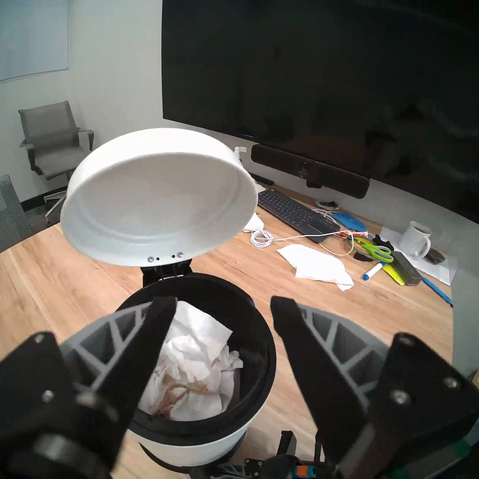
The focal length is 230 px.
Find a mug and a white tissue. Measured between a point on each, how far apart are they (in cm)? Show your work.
Mug: at (414, 243), depth ~ 71.8 cm
White tissue: at (311, 263), depth ~ 65.2 cm
Offset in the image plane ~ 39.6 cm
Depth offset = 71.8 - 65.2 = 6.6 cm
Straight-line distance = sqrt(offset in the image plane**2 + depth offset**2) = sqrt(39.6**2 + 6.6**2) = 40.1 cm
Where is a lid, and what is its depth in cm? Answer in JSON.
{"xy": [157, 197], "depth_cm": 23.5}
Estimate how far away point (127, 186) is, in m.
0.207
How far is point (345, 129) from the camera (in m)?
0.717
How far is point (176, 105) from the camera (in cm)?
109.5
